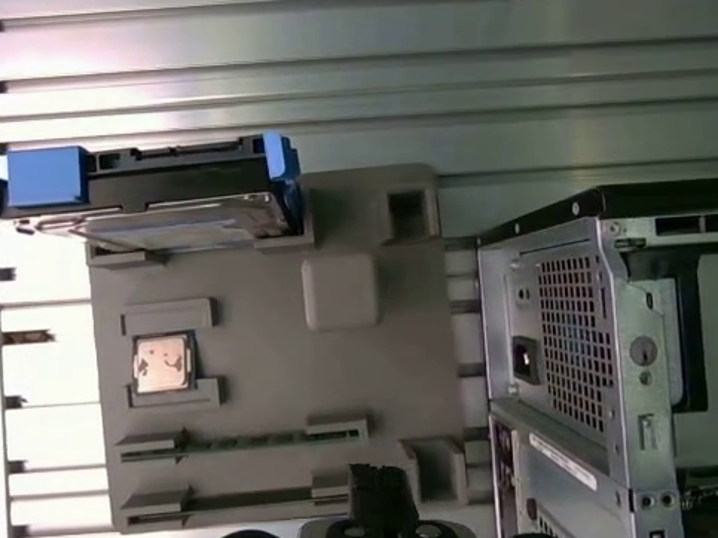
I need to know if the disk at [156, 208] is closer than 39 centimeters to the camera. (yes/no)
Yes
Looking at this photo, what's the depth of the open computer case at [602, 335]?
21.5 centimeters
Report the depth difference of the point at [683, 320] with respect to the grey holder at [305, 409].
-15.4 centimeters
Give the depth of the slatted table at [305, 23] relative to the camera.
37.4 centimeters
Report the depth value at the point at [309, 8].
37.5 centimeters
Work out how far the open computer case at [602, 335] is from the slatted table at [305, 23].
27.1 centimeters
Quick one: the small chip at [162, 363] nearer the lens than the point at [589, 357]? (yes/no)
No
